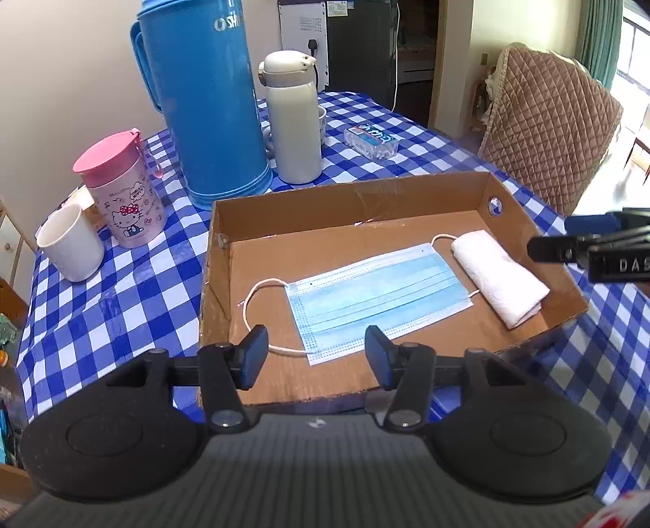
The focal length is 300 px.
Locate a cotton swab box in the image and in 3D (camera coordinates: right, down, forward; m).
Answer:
(371,140), at (0.087, -0.185, 0.453)

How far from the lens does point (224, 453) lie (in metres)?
0.048

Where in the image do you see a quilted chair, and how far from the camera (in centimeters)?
[549, 134], 66.7 centimeters

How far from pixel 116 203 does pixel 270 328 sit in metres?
0.244

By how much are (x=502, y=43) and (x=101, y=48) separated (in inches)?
90.06

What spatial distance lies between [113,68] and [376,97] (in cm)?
89.9

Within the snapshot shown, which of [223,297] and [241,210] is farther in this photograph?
[241,210]

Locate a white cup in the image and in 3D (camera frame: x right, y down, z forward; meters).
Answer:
(71, 248), at (-0.307, -0.011, 0.289)

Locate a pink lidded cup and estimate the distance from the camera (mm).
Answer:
[122,191], 306 mm

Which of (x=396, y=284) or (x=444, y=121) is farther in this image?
(x=444, y=121)

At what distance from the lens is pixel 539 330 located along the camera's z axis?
0.250 m

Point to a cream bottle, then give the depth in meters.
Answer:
[293, 122], 0.359 meters

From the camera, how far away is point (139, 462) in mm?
40

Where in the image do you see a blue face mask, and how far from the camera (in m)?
(378, 293), 0.294 m

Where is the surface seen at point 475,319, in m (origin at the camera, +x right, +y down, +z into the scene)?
(0.158, 0.062, 0.269)

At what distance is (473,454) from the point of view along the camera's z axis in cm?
4.4

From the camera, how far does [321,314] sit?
283 millimetres

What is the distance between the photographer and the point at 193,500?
0.115 feet

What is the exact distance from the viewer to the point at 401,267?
313 millimetres

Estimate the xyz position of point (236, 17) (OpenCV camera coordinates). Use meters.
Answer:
(-0.090, -0.269, 0.252)

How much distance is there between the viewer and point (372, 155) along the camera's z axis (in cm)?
46.0

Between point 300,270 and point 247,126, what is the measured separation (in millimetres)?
195

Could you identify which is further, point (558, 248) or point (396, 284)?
point (396, 284)
